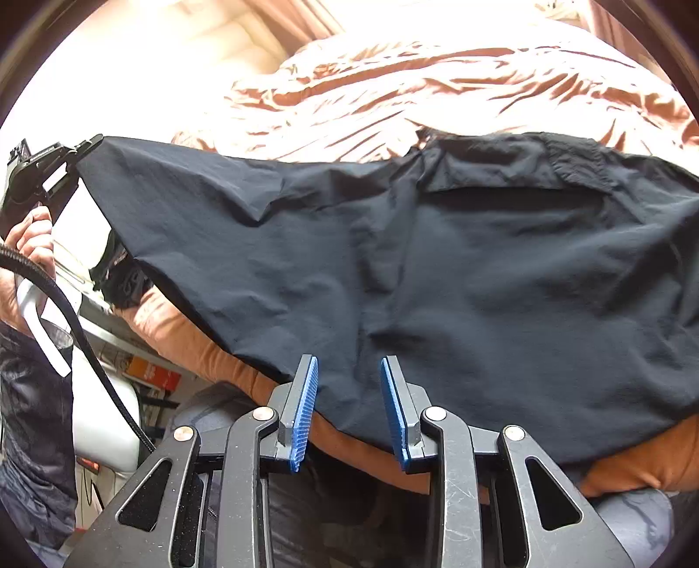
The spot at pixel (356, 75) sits 52.1 cm from the camera.
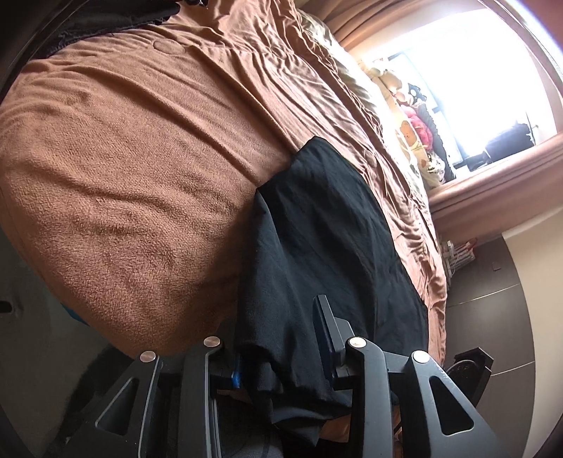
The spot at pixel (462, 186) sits 122.3 cm from the camera.
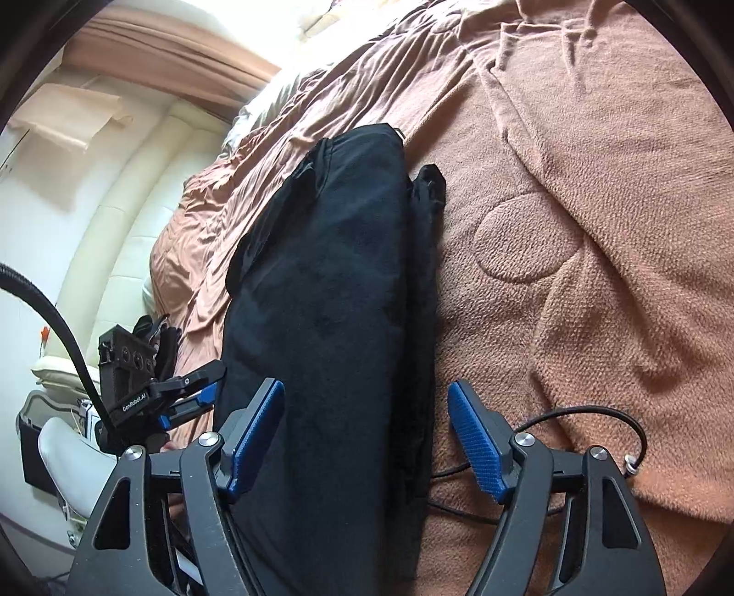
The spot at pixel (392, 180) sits 15.9 cm from the camera.
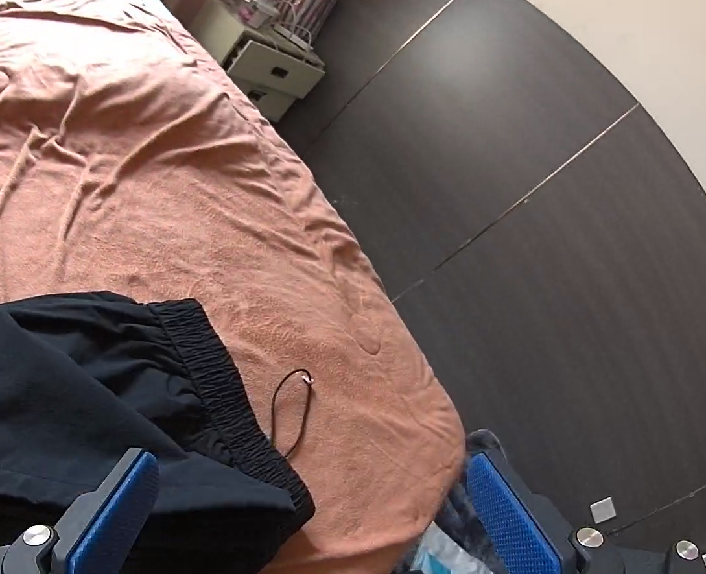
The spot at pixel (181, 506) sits 16.0 cm from the camera.
